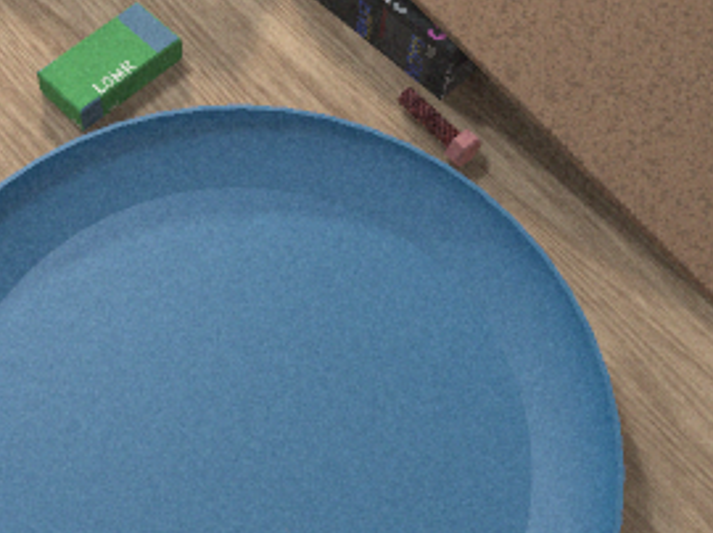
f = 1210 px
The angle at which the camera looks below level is 62°.
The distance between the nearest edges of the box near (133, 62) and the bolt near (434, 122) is 0.09 metres.
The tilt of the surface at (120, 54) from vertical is 90°.
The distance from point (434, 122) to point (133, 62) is 0.11 metres.
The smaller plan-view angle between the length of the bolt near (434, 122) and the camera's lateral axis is 48°.
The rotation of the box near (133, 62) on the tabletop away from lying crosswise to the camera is 47°.
